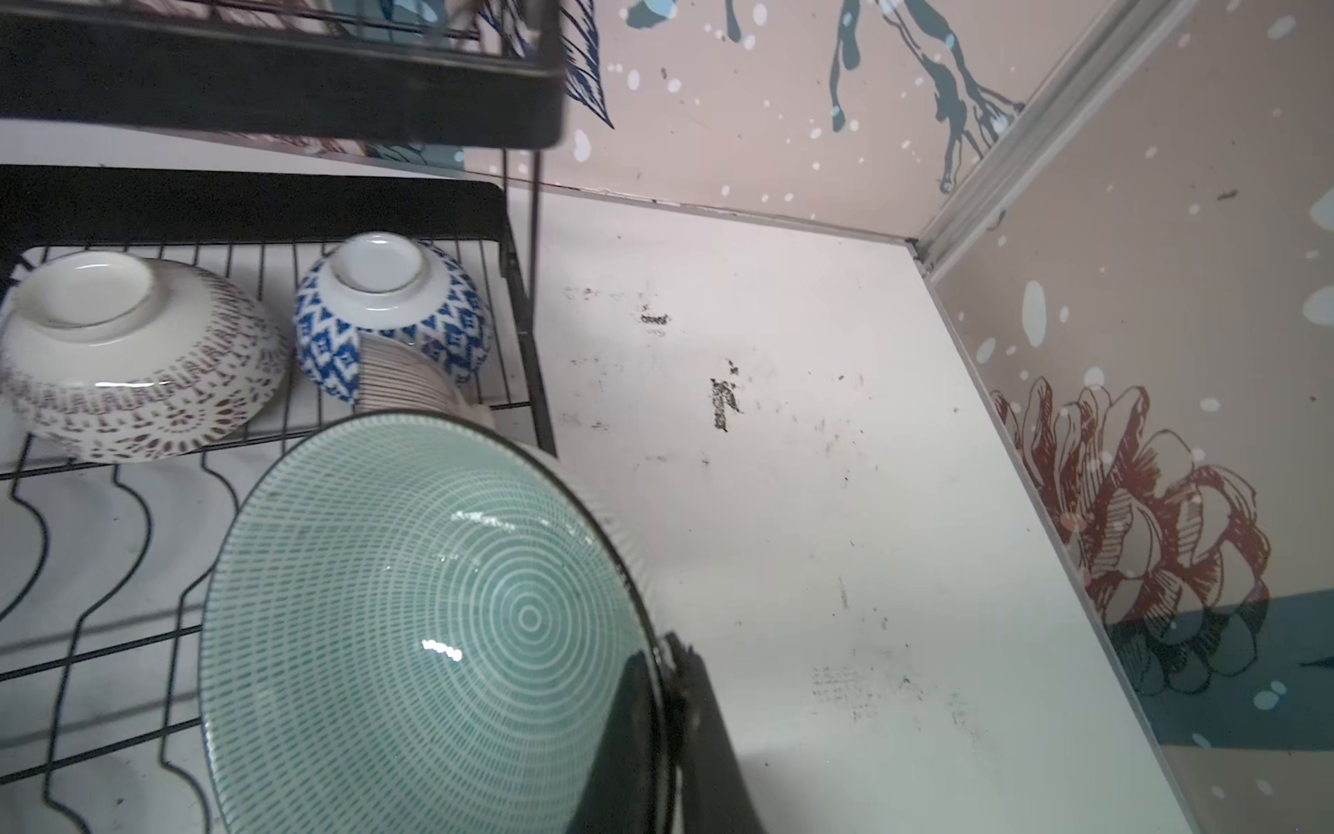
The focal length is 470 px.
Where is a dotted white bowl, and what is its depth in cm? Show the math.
Location: (137, 353)
Opposite edges: (145, 258), (145, 461)
Apparent size = 461 - 258 = 203 px
Actual size ≈ 9.6 cm
Distance = focal length * actual size / apparent size = 470 * 9.6 / 203 = 22.2 cm
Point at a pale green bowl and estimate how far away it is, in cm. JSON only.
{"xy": [426, 620], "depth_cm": 13.2}
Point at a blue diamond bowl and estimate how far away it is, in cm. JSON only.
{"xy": [393, 310], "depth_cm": 26.6}
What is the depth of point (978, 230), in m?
0.562
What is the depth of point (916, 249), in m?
0.614
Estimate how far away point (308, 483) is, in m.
0.109
